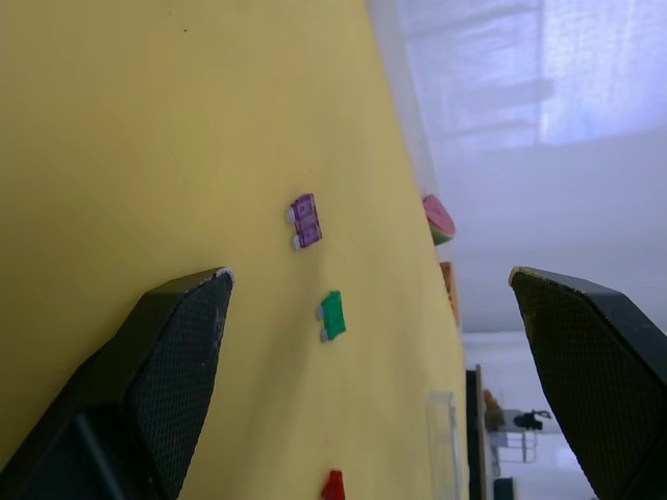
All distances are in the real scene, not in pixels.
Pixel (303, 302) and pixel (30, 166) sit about 10.2 cm from each other.
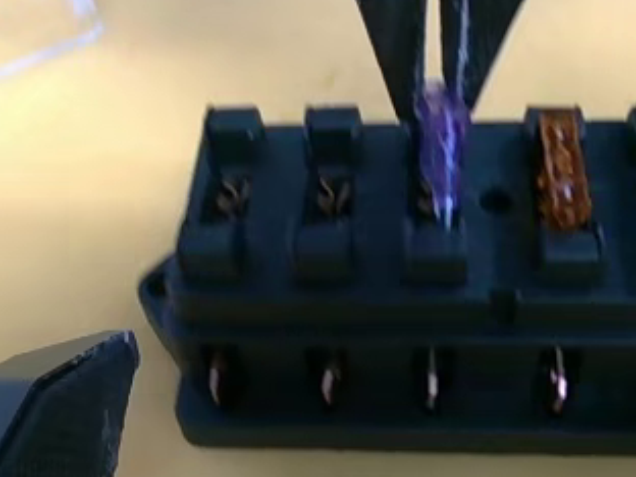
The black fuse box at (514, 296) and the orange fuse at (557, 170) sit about 2.0 cm from each other.
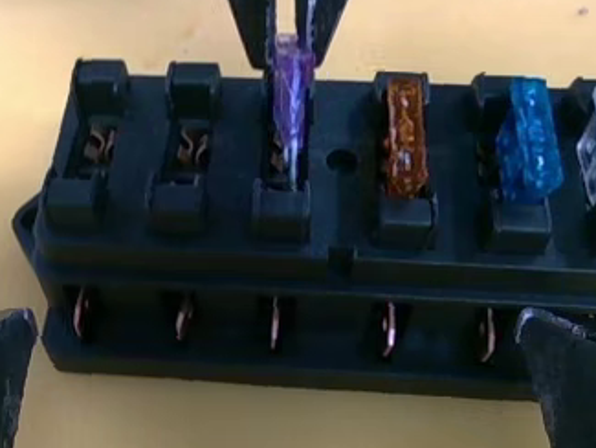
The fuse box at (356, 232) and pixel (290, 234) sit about 1.0 cm from each other.
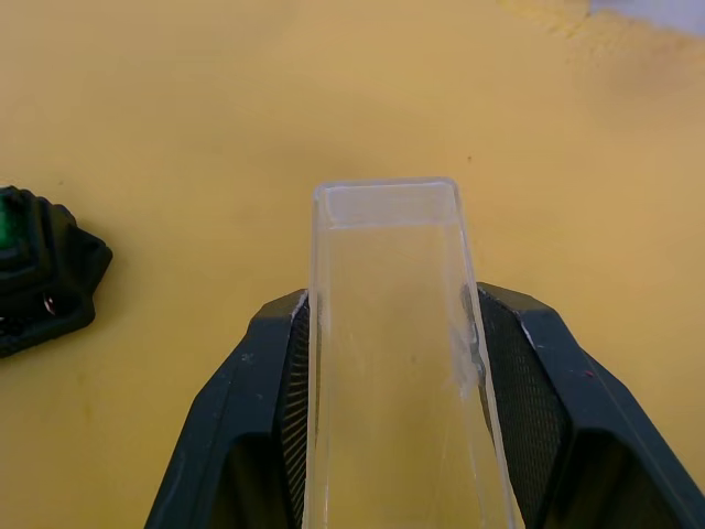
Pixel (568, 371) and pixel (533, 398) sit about 0.7 cm from each other.
